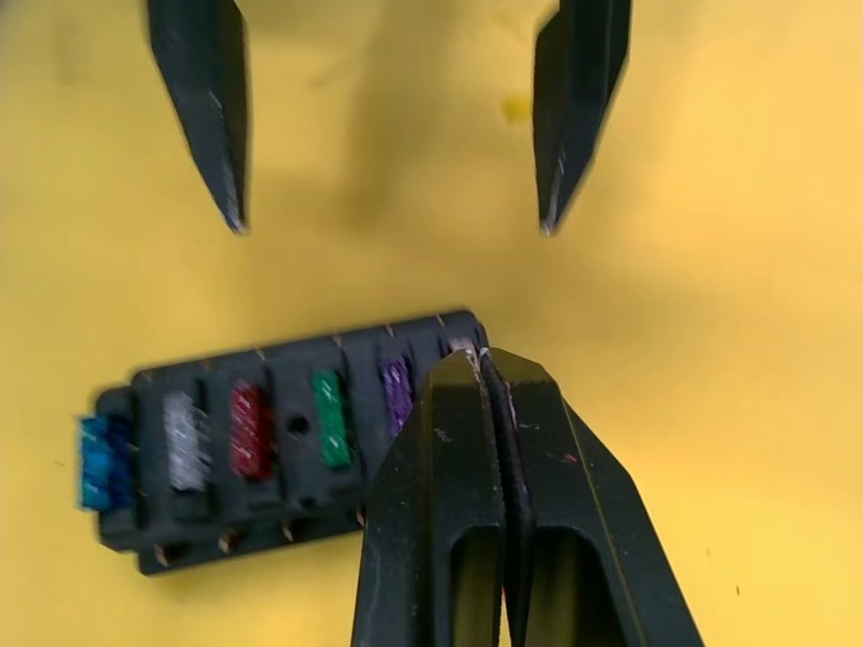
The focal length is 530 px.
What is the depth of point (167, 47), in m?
0.10
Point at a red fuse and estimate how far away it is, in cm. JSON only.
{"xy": [250, 417], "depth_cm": 11.2}
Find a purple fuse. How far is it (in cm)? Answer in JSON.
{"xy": [394, 370], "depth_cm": 11.9}
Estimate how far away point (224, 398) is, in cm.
11.6
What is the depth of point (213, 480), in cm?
11.1
